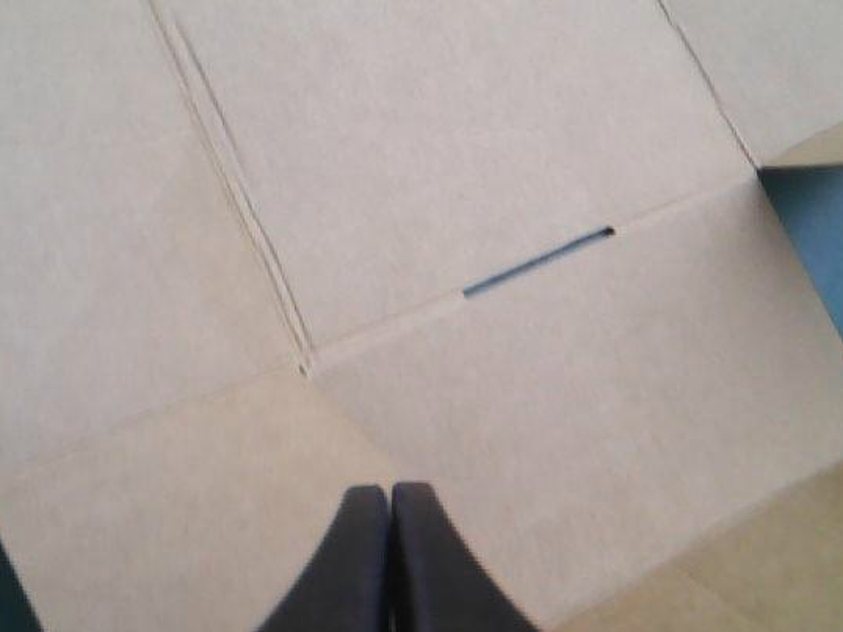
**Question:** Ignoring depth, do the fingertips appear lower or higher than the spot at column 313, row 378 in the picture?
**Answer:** In the picture, the fingertips appear lower than the spot at column 313, row 378.

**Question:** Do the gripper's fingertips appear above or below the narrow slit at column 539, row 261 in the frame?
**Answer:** In the frame, the gripper's fingertips are below the narrow slit at column 539, row 261.

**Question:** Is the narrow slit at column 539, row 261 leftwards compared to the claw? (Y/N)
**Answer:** N

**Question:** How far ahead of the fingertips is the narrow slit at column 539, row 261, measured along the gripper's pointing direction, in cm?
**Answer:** Something like 16.8 centimeters.

